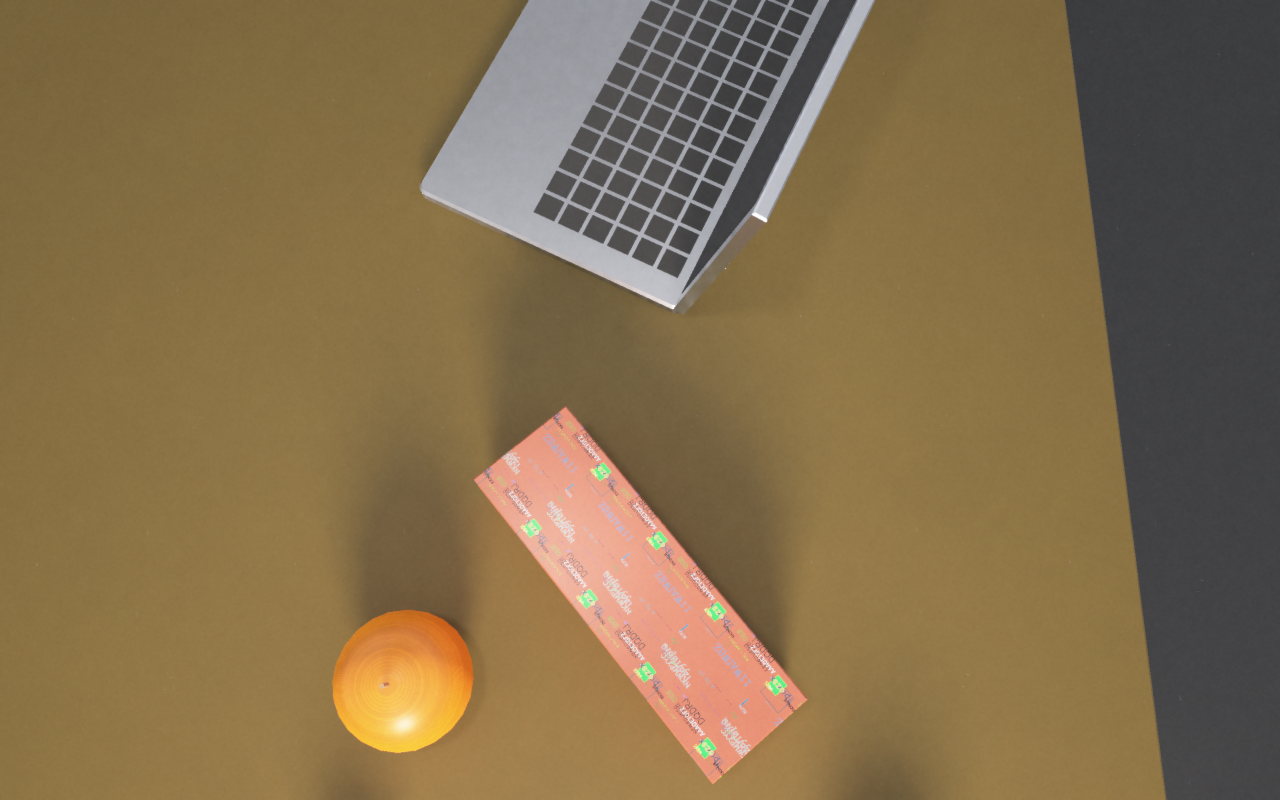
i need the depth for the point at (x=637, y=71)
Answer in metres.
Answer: approx. 0.649 metres
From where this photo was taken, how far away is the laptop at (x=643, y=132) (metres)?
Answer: approx. 0.637 metres
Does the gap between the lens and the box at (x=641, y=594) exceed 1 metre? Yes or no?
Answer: no
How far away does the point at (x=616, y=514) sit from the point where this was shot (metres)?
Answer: approx. 0.515 metres
